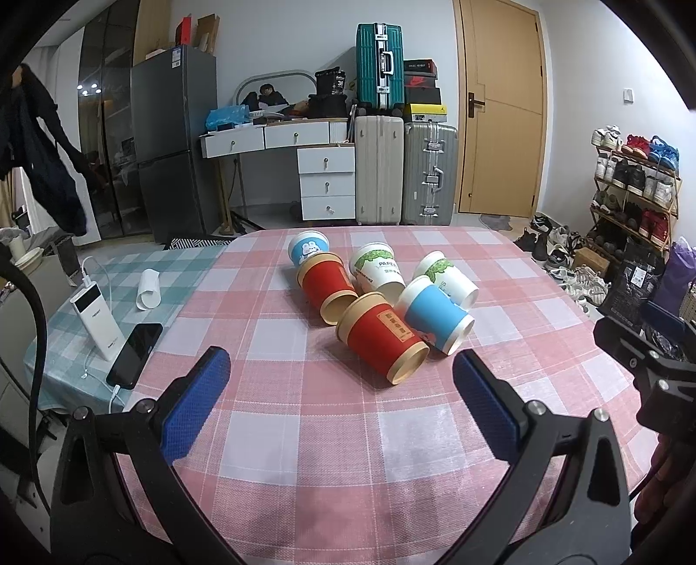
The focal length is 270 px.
> In this picture, how far from the camera is the surface at (141, 302)?
1.6 ft
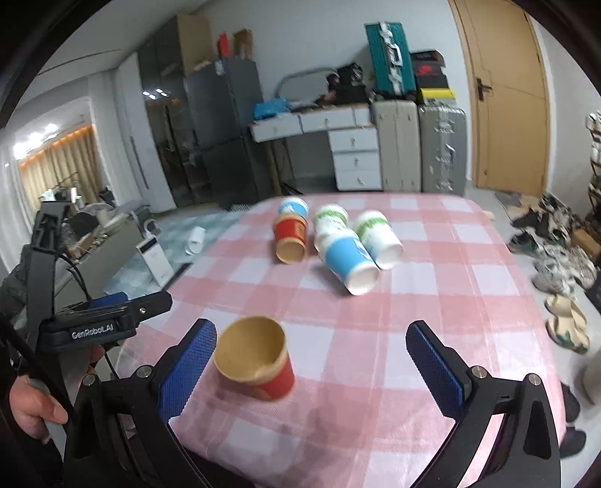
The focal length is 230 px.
> In this picture, how far from the camera is the surface at (354, 74)?
4.2 ft
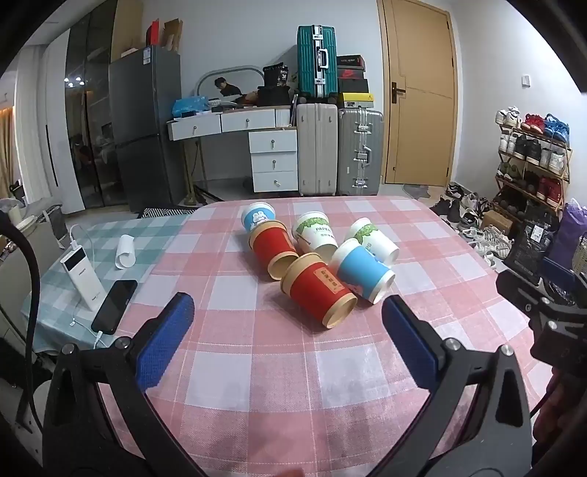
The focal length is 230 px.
> In this picture, how far from the camera is the surface at (436, 65)?
5.4 ft
